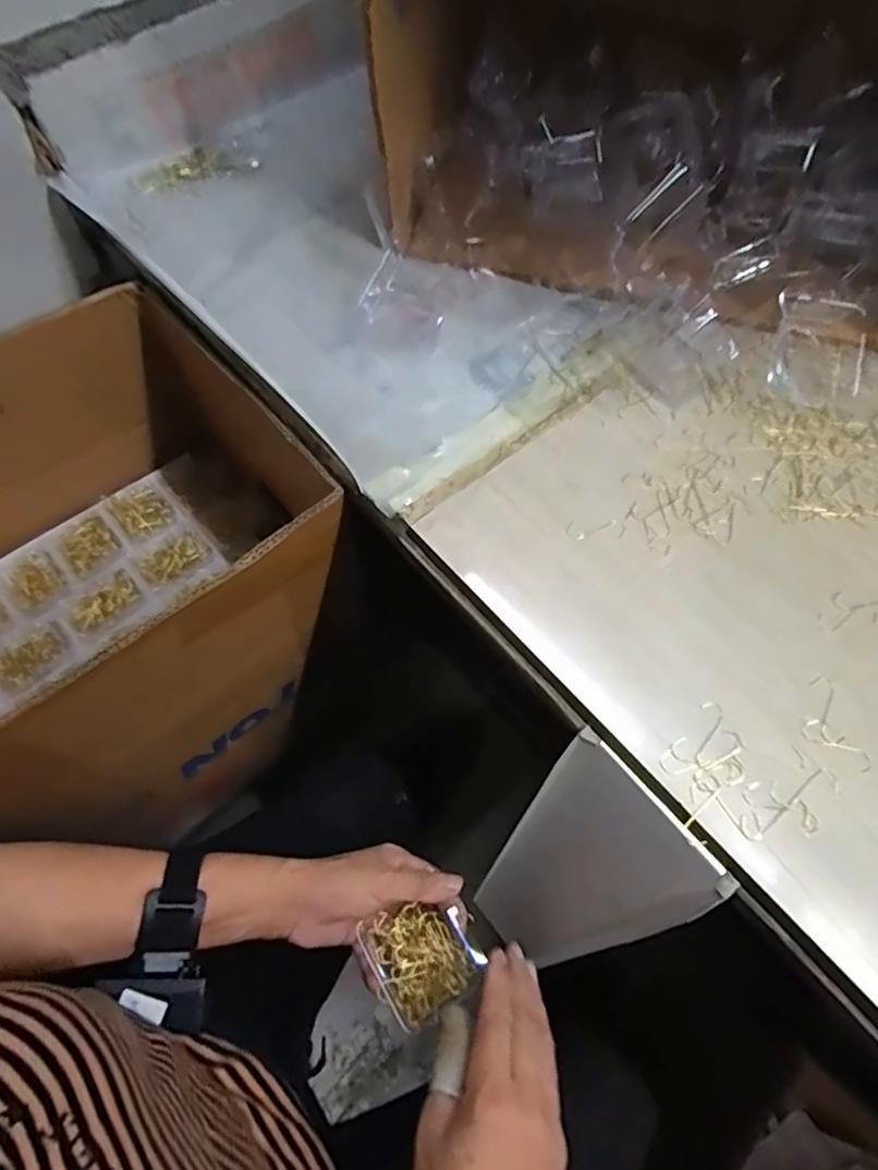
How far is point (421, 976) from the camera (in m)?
0.42
